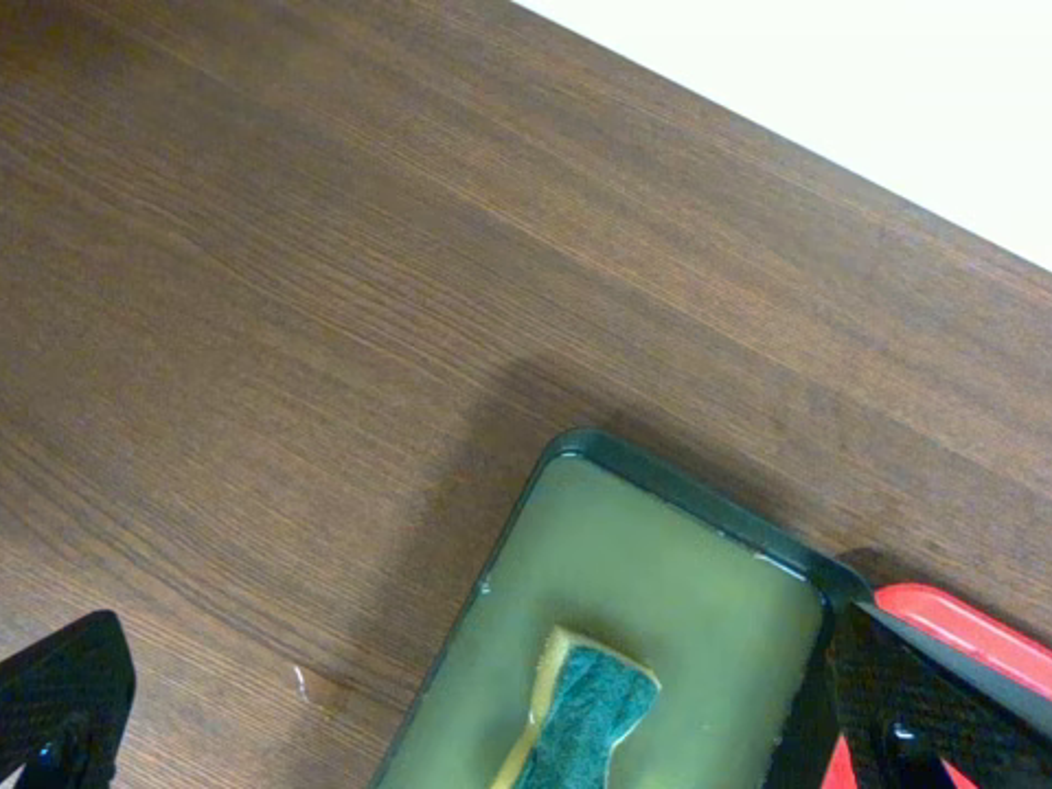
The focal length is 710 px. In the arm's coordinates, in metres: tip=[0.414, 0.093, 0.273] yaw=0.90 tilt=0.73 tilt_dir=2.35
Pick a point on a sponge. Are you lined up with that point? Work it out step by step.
Sponge: pixel (595, 689)
Spot straight below the gripper: (422, 604)
Error right in the image ≈ 0.082 m
Error up in the image ≈ -0.037 m
Image right, in the arm's axes = (cos(yaw), sin(yaw)) = (cos(0.90), sin(0.90)) = (0.622, 0.783)
Image up, in the arm's axes = (-sin(yaw), cos(yaw)) = (-0.783, 0.622)
Move = error right × image right + error up × image up = 0.082 × (0.622, 0.783) + (-0.037) × (-0.783, 0.622) = (0.080, 0.041) m
New position = tip + move = (0.414, 0.093) + (0.080, 0.041) = (0.494, 0.134) m
Distance to move = √(0.080² + 0.041²) = 0.090 m
Lined up (within 0.02 m)? 0.090 ≥ 0.02, so no
